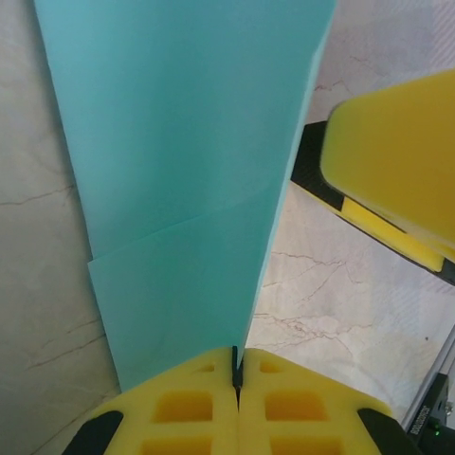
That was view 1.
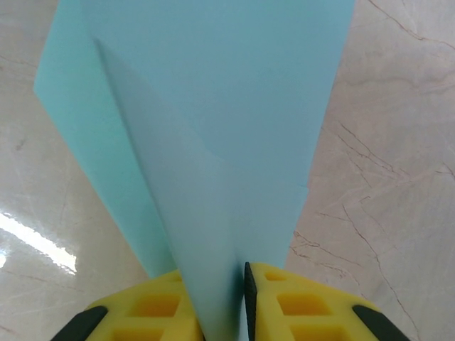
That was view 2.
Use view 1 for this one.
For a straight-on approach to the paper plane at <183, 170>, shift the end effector 1 cm to the left and 5 cm up.
